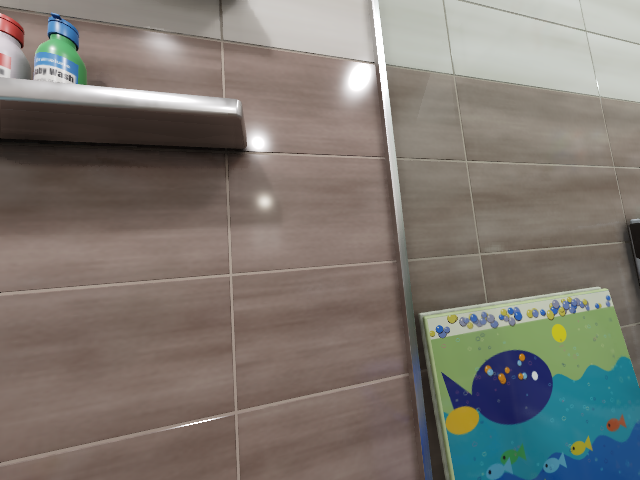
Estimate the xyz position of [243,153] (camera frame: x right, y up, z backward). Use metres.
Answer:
(-0.159, 0.180, -0.471)

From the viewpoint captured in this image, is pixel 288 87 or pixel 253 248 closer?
pixel 253 248

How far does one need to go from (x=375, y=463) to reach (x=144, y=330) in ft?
1.705

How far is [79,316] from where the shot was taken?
376 millimetres

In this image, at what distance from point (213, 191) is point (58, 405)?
421 millimetres

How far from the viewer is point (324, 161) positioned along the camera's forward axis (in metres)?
0.511

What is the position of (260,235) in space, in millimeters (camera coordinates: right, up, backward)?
(-121, 9, -460)

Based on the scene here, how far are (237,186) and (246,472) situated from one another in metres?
0.531

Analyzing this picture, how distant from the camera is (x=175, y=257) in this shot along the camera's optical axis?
1.376 ft

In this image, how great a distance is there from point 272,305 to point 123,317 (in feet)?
0.826

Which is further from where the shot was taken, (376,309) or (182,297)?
(376,309)

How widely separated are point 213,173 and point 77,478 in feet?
1.774

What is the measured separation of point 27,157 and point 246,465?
658 mm

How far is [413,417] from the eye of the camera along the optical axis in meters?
0.490

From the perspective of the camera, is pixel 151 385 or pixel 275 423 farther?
pixel 275 423

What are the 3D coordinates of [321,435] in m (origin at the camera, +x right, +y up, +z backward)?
(0.003, -0.384, -0.444)

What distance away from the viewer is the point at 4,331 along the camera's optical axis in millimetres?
353

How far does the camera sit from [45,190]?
385mm

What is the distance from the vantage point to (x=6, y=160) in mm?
377

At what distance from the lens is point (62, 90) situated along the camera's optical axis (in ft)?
1.021

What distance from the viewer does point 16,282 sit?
0.363 m
